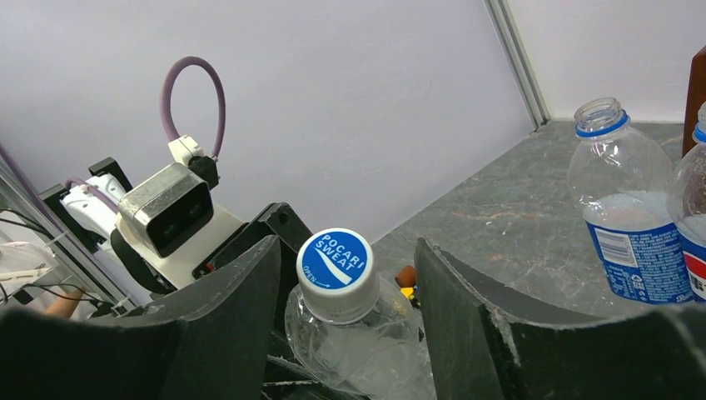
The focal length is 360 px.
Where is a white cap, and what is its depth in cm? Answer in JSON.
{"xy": [339, 281], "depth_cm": 12.7}
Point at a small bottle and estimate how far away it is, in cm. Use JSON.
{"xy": [687, 193], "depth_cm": 22.0}
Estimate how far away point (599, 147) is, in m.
0.250
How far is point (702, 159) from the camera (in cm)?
20.0
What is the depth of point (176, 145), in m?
0.227
